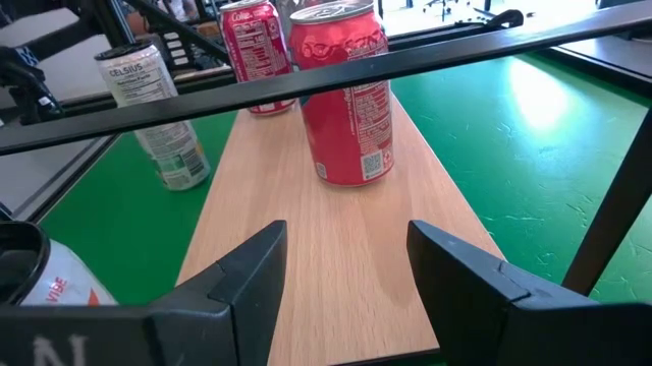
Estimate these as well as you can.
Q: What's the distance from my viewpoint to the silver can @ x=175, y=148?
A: ~365 mm.
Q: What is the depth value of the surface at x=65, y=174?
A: ~473 mm.
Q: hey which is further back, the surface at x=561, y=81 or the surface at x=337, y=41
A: The surface at x=561, y=81.
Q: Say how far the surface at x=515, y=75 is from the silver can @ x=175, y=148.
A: ~494 mm.
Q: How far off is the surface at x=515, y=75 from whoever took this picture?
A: ~500 mm.
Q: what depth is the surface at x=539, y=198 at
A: ~285 mm.
